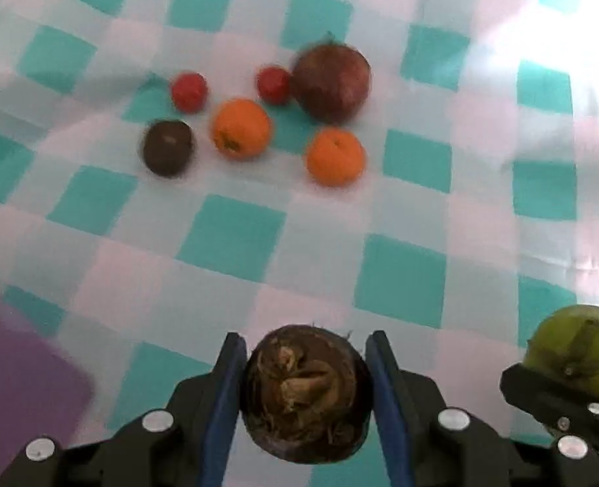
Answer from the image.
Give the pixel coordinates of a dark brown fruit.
(305, 395)
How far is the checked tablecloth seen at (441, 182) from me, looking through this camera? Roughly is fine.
Approx. 29 cm
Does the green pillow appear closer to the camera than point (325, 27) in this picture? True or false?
The camera can't see the green pillow from here.
